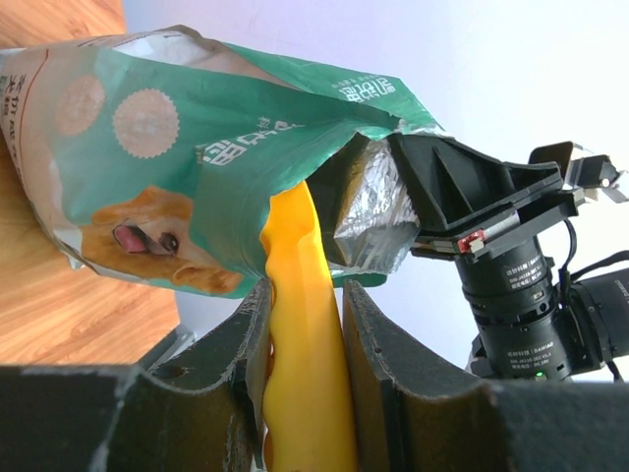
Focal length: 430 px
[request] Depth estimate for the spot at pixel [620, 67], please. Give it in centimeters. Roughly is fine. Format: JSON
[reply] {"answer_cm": 74}
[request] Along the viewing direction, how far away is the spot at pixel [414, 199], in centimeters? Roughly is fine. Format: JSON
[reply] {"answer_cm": 27}
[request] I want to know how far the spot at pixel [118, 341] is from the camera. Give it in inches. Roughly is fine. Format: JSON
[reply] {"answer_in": 20}
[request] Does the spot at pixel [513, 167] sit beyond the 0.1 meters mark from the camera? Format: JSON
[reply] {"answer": true}
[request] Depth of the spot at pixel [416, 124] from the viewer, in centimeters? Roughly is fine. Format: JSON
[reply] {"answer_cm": 26}
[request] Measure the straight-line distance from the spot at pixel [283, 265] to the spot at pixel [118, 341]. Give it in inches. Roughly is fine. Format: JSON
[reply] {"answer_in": 18}
